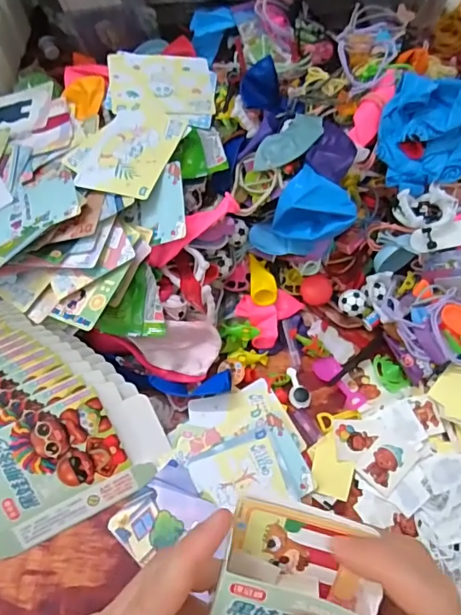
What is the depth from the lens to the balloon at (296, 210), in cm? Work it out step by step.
Edges: (327, 179), (265, 255)
Actual size across the view ≈ 7.5 cm
Size in pixels = √((327 - 265)² + (255 - 179)²) = 98 px
Focal length ≈ 490 px
Depth = focal length × actual size / size in pixels = 490 × 7.5 / 98 = 37.5 cm
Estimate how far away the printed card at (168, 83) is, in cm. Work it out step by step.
Edges: (109, 82), (213, 85)
Actual size across the view ≈ 9.0 cm
Size in pixels = √((213 - 109)² + (85 - 82)²) = 104 px
Depth = focal length × actual size / size in pixels = 490 × 9.0 / 104 = 42.4 cm
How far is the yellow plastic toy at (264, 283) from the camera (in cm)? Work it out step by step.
Edges: (253, 255), (256, 305)
Actual size across the view ≈ 4.1 cm
Size in pixels = √((256 - 253)² + (305 - 255)²) = 50 px
Depth = focal length × actual size / size in pixels = 490 × 4.1 / 50 = 40.2 cm
